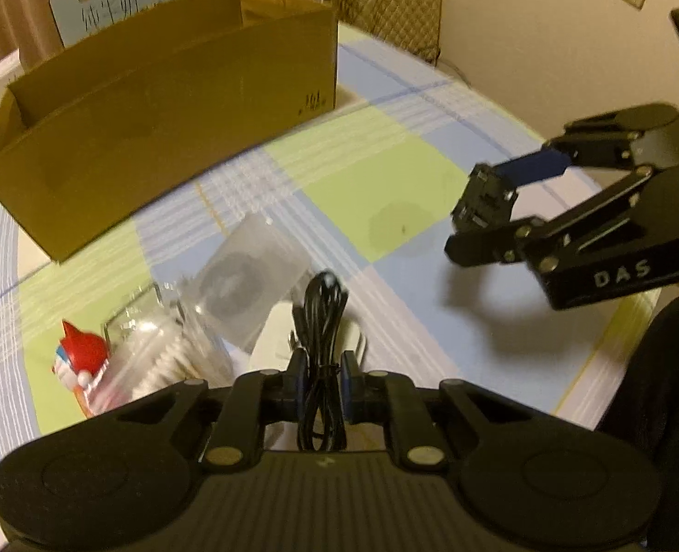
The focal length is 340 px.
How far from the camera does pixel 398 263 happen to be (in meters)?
0.256

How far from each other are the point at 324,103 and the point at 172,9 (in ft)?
0.792

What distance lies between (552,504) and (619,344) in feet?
0.918

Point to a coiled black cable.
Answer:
(321, 331)

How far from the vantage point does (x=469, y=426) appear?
69 millimetres

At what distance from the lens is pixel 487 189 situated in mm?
178

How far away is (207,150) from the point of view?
28.1 centimetres

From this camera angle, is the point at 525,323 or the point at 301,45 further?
the point at 301,45

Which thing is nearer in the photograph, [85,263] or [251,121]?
[85,263]

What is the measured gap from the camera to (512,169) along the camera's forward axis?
18.5 centimetres

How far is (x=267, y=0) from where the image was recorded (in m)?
0.300

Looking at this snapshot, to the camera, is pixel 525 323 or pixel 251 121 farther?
pixel 251 121

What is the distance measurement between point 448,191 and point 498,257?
171 millimetres

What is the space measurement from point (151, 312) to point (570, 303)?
0.671 feet

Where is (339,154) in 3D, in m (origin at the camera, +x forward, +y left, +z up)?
(0.317, 0.000, 0.116)

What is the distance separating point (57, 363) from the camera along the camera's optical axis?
0.158 metres

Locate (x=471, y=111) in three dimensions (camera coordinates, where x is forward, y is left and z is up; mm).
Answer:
(377, -168, 207)

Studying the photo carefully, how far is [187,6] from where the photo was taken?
0.301 meters
